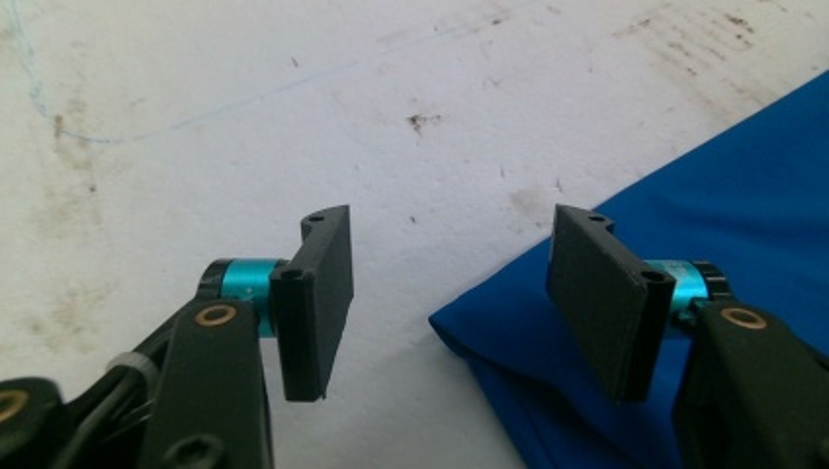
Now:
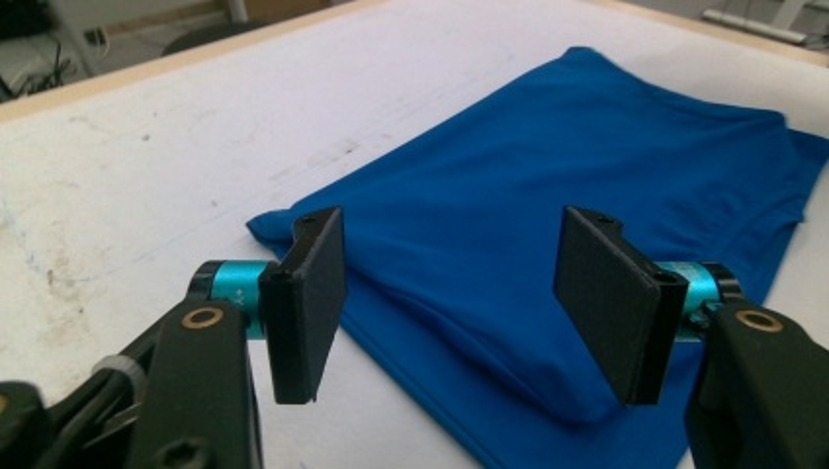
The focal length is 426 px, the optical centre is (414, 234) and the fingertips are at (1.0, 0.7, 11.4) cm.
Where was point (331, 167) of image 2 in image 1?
[468, 40]
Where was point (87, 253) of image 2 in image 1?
[111, 99]
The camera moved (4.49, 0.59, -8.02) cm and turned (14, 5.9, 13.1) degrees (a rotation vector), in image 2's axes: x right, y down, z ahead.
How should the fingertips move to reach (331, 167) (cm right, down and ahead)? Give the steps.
In image 1: (468, 40)
Lens distortion: small
Corrected for the turn = (468, 40) rotated by (-14, -5.9, -13.1) degrees = (391, 153)
Disparity in x = 391 - 331 = 60 px
Pixels from centre = 391 - 414 = -23 px
Depth = (focal length * move right - pixels from centre * move ahead) / disparity = (426 * 4.49 - (-23) * (-8.02)) / 60 = (1912.74 - 184.46) / 60 = 1728.28 / 60 = 28.8 cm
Right of the camera = (x - centre x) * depth / focal length = (331 - 414) * 28.8 / 426 = -5.6 cm
Down from the camera = (y - centre y) * depth / focal length = (167 - 234) * 28.8 / 426 = -4.5 cm
Offset = (right, down, depth) - fingertips = (-5.6, -4.5, 28.8) - (1.0, 0.7, 11.4) = (-6.6, -5.2, 17.4) cm
Between the fingers? no
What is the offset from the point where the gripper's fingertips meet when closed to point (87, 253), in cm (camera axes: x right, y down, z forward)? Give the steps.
In image 1: (111, 99)
Lens distortion: small
Corrected for the turn = (111, 99) rotated by (-14, -5.9, -13.1) degrees = (37, 280)
Disparity in x = 37 - 87 = -50 px
Pixels from centre = 37 - 414 = -377 px
Depth = (focal length * move right - pixels from centre * move ahead) / disparity = (426 * 4.49 - (-377) * (-8.02)) / (-50) = (1912.74 - 3023.54) / (-50) = -1110.8 / (-50) = 22.2 cm
Right of the camera ≈ -17.3 cm
Down from the camera ≈ 1.0 cm
Offset = (right, down, depth) - fingertips = (-17.3, 1.0, 22.2) - (1.0, 0.7, 11.4) = (-18.3, 0.3, 10.8) cm
Between the fingers? no
